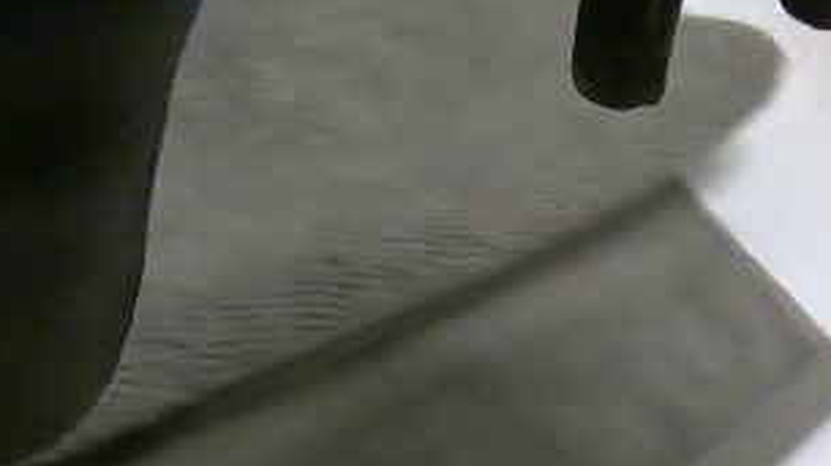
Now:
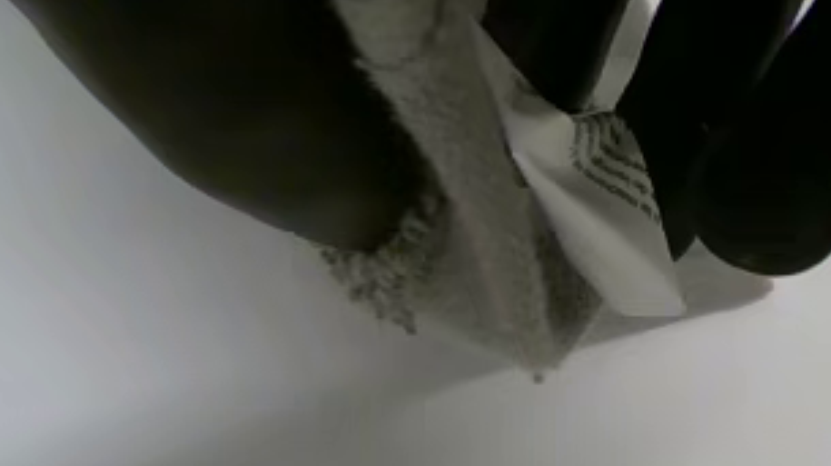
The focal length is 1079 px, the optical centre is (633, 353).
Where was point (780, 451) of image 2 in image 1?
out of view
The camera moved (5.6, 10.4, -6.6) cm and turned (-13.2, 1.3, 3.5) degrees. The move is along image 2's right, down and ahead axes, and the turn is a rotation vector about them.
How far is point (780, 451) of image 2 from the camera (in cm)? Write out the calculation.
Same point in image 1: out of view, so can't triangulate
Depth ≈ 39.8 cm
